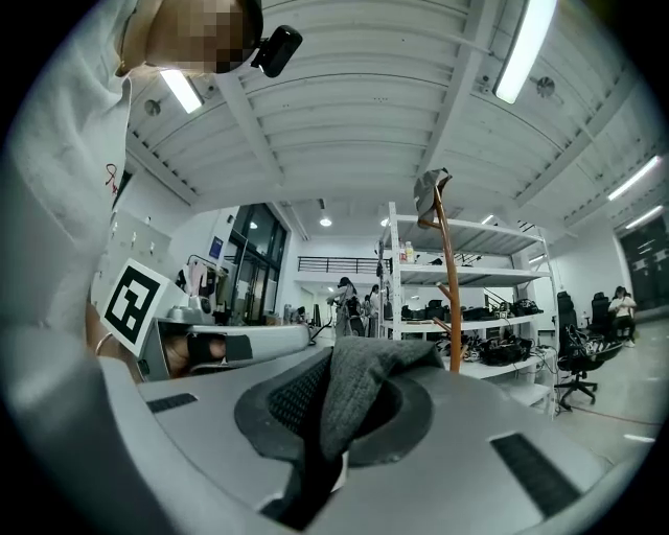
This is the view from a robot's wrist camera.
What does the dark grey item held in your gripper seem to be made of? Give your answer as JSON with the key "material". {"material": "fabric"}
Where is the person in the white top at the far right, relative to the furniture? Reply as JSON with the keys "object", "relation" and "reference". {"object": "person", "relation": "on", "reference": "chair"}
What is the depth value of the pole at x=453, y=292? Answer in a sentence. The pole at x=453, y=292 appears at a camera distance of 0.45 meters.
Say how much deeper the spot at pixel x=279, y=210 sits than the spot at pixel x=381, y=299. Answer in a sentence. Along the optical axis, the spot at pixel x=279, y=210 is offset behind the spot at pixel x=381, y=299 by 3.75 meters.
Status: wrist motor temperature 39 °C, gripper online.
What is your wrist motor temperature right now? The wrist motor temperature is 39 °C.
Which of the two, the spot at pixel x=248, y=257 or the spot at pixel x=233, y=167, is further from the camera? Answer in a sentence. As for the spot at pixel x=248, y=257 and the spot at pixel x=233, y=167, the farther away is the spot at pixel x=248, y=257.
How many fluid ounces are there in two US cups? 16 fluid ounces
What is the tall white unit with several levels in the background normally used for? It is normally used for storing things on its shelves.
